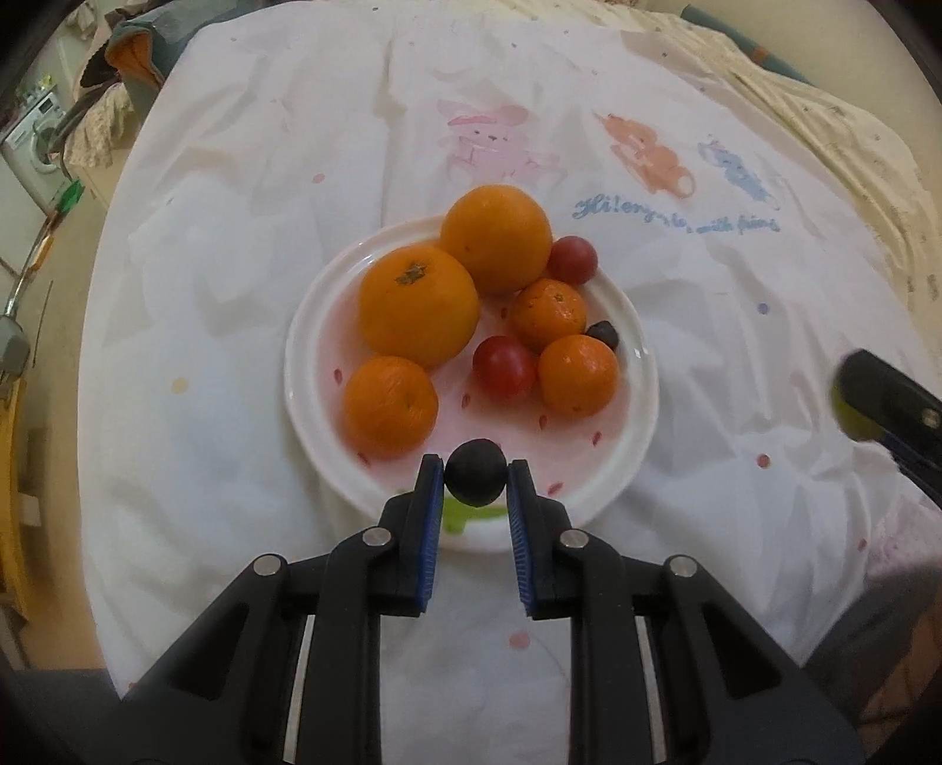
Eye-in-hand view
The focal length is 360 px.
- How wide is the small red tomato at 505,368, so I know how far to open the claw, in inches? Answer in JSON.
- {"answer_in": 1.4}
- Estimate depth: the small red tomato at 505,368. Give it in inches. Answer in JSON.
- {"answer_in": 6.9}
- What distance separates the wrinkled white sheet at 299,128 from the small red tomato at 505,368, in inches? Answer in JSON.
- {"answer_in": 11.5}
